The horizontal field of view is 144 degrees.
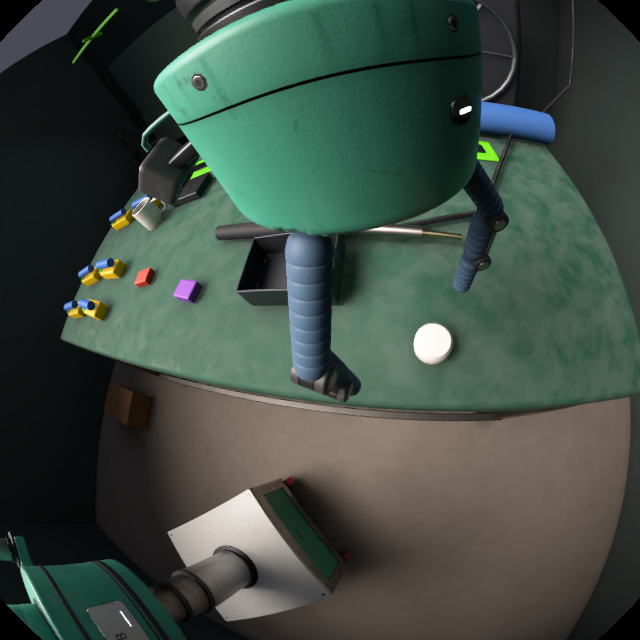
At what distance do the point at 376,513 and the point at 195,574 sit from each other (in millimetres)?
717

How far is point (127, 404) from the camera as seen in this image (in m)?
1.187

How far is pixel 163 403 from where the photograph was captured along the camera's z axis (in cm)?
132.7

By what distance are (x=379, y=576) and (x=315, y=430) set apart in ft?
2.493

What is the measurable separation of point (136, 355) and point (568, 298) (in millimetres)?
789

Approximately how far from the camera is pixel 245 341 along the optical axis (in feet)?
1.225

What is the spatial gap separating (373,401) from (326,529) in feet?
3.153

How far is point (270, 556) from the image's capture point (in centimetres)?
57.5

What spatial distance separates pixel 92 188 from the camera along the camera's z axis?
4.172ft

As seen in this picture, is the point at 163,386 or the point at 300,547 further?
the point at 163,386

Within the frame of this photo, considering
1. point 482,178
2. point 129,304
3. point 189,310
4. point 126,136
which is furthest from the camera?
point 126,136

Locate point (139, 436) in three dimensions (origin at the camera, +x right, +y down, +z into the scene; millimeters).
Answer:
(-1207, 779, 1284)

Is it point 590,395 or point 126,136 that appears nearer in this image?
point 590,395

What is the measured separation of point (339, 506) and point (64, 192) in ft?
8.670

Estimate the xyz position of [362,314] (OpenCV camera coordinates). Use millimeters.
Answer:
(56, -7, 336)

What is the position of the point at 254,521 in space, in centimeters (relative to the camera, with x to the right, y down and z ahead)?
(-21.8, 66.9, 64.4)

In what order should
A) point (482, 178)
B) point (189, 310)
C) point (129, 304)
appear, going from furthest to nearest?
point (129, 304) > point (189, 310) > point (482, 178)

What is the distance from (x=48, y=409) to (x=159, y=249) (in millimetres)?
1781

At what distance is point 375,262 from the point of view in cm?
36.3

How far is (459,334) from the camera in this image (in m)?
0.286

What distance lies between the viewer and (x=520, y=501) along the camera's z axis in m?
0.630

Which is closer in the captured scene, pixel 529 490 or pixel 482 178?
pixel 482 178

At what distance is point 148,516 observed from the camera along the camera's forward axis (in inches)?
40.48
